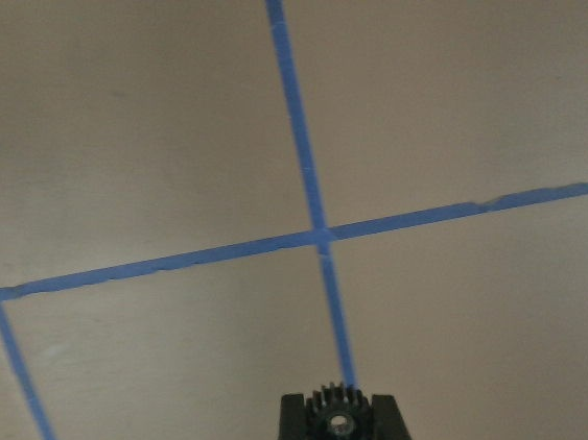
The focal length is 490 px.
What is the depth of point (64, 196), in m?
0.33
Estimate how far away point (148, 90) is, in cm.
30.8
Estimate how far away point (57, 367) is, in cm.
36.2
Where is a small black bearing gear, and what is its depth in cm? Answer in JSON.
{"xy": [337, 409], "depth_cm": 14.5}
